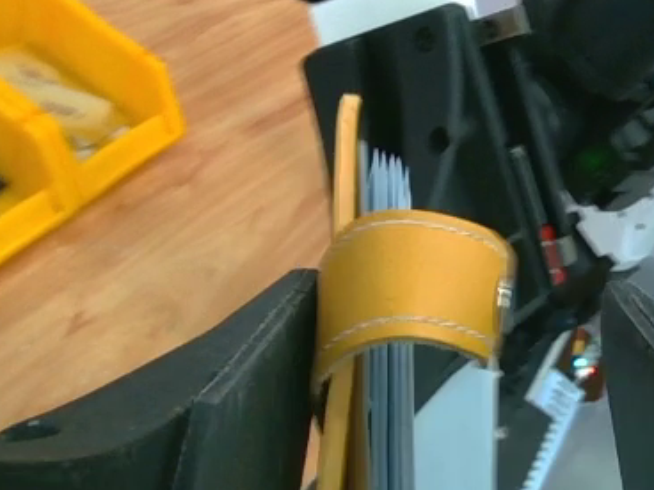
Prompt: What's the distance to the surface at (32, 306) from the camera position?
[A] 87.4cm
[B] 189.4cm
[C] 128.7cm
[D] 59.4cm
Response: [D] 59.4cm

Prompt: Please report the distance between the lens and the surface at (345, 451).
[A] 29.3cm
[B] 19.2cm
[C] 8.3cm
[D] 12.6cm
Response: [D] 12.6cm

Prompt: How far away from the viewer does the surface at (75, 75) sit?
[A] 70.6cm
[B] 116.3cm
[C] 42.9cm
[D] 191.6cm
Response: [A] 70.6cm

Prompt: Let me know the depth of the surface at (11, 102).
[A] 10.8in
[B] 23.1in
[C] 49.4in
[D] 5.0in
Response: [B] 23.1in

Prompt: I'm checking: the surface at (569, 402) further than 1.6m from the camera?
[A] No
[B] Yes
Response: [A] No

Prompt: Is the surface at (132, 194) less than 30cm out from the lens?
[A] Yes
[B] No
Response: [B] No

